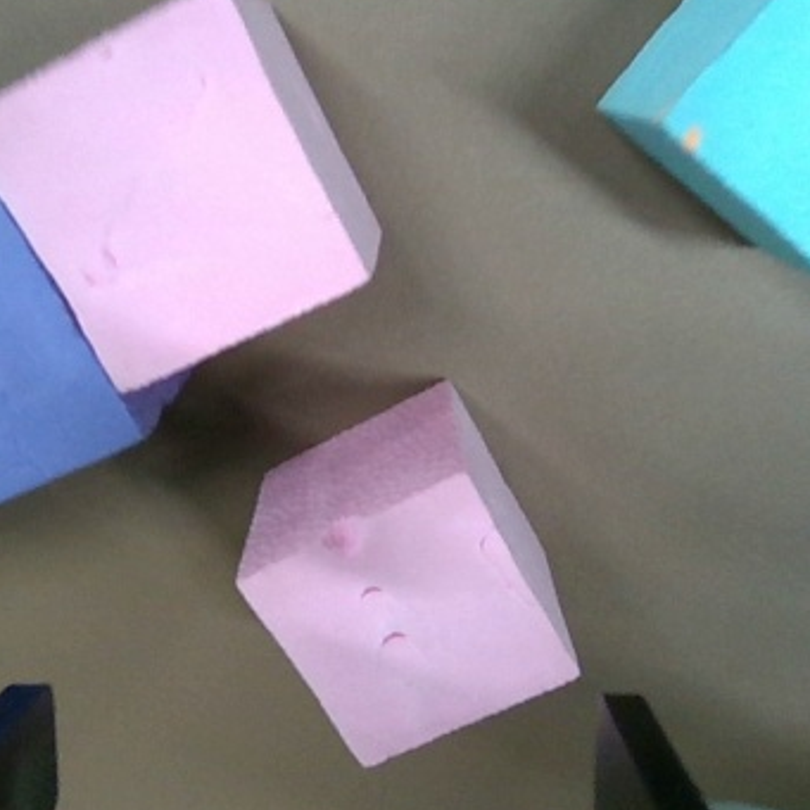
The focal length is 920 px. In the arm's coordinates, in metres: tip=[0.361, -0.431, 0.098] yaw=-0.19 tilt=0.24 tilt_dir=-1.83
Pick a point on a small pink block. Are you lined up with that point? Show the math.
Small pink block: pixel (395, 573)
Spot straight below the gripper: (343, 594)
Offset right in the image ≈ 0.012 m
Offset up in the image ≈ 0.005 m
Image right, in the arm's axes = (cos(yaw), sin(yaw)) = (cos(-0.19), sin(-0.19)) = (0.982, -0.189)
Image up, in the arm's axes = (-sin(yaw), cos(yaw)) = (0.189, 0.982)
Move = offset right × image right + offset up × image up = 0.012 × (0.982, -0.189) + 0.005 × (0.189, 0.982) = (0.013, 0.003) m
New position = tip + move = (0.361, -0.431) + (0.013, 0.003) = (0.374, -0.428) m
Length of the move = √(0.013² + 0.003²) = 0.013 m
Lined up (within 0.02 m)? 0.013 < 0.02, so yes
